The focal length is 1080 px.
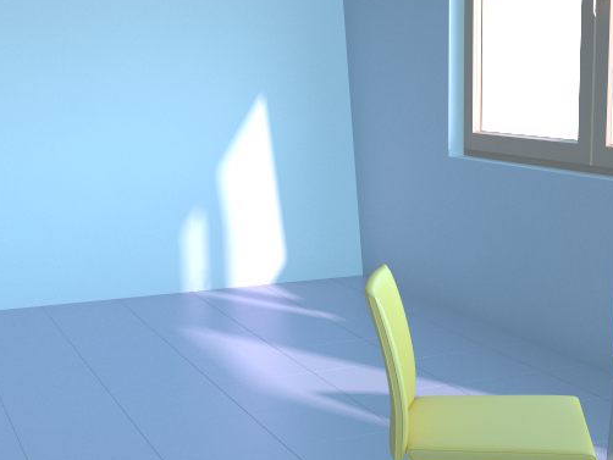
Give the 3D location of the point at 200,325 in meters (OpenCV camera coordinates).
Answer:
(-0.48, 0.44, 4.91)

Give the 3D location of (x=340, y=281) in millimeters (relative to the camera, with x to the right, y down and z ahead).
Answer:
(176, 274, 5796)

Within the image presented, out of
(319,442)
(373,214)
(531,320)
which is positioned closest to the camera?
(319,442)

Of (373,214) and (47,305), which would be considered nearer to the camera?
(47,305)

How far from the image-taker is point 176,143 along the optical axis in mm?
5536

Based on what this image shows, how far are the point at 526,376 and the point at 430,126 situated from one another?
4.92 ft

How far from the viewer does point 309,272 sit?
5835 mm

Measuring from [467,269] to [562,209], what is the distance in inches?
30.3

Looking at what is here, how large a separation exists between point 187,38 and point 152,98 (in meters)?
0.36

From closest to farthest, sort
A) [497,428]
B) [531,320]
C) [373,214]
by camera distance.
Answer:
[497,428], [531,320], [373,214]

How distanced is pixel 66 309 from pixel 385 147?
1803mm

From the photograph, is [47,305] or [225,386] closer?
[225,386]

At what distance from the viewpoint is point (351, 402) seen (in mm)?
3791

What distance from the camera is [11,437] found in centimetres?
348

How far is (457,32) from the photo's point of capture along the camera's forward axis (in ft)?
16.1

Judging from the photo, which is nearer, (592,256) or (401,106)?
(592,256)

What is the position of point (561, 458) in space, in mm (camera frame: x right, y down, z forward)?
(522, 471, 2266)

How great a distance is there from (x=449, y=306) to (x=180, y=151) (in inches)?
62.2

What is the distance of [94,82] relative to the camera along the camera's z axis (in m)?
5.37

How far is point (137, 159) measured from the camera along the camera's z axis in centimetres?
546

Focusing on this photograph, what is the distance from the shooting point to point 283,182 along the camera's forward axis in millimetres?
5763

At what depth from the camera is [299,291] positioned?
558cm

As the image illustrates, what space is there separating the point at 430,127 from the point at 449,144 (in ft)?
0.59
